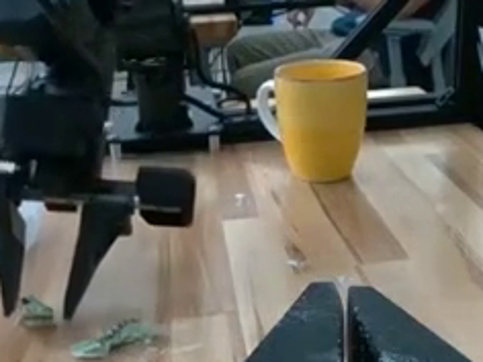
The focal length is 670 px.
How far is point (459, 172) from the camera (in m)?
0.644
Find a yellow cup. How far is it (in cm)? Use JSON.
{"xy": [316, 119], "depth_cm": 60.2}
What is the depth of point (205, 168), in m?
0.682
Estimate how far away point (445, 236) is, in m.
0.522
